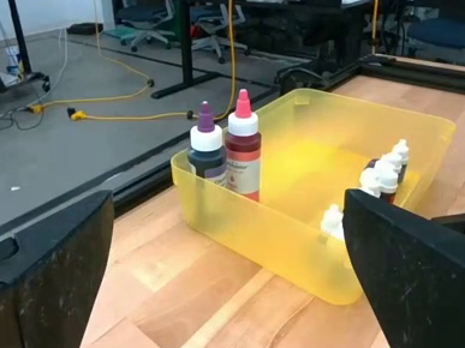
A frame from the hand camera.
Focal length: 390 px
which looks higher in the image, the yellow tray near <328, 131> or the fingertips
The yellow tray near <328, 131>.
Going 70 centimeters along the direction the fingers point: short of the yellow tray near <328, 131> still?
No.
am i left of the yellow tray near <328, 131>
Yes.
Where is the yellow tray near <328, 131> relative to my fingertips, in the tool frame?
16.2 centimeters right, 10.3 centimeters down, 38.1 centimeters forward.
